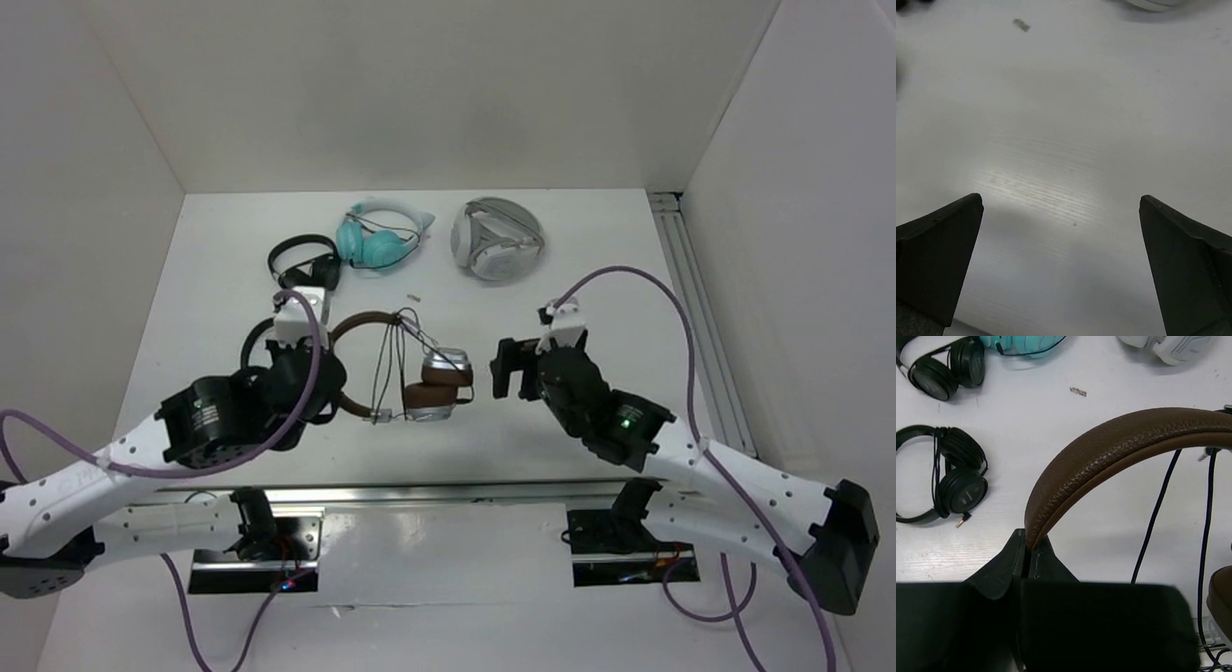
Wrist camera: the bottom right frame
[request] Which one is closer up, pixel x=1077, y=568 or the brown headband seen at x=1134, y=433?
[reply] brown headband seen at x=1134, y=433
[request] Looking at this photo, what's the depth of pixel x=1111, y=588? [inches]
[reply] 1.4
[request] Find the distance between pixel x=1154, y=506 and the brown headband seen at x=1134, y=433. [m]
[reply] 0.354
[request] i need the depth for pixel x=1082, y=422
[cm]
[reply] 46.4
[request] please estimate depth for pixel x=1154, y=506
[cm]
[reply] 44.0
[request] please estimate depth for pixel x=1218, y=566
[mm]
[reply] 428
